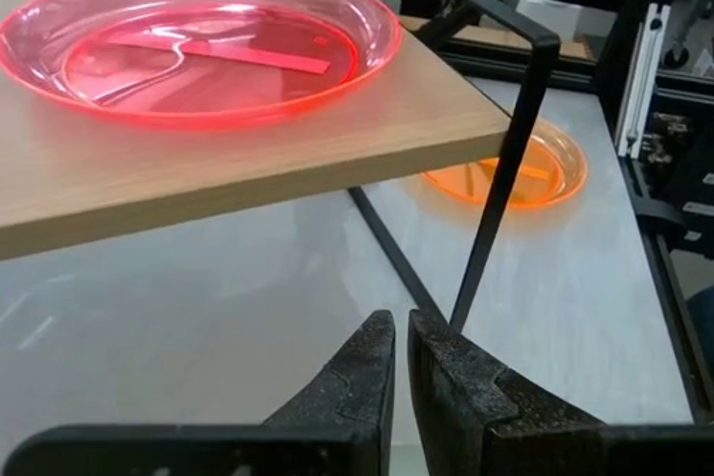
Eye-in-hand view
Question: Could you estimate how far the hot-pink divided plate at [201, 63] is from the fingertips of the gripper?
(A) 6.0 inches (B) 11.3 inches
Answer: (A)

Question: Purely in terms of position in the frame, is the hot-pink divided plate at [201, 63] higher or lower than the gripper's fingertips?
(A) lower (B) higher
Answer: (B)

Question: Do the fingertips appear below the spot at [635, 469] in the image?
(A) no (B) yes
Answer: (A)

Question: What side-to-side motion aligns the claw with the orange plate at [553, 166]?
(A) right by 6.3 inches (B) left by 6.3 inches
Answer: (A)

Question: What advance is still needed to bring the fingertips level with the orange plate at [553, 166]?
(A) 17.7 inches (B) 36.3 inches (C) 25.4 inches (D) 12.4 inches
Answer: (D)

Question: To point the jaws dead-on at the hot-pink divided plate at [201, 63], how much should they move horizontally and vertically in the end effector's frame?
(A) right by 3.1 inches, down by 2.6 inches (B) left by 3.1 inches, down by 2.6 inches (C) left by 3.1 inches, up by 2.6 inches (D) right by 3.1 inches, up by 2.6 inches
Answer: (C)

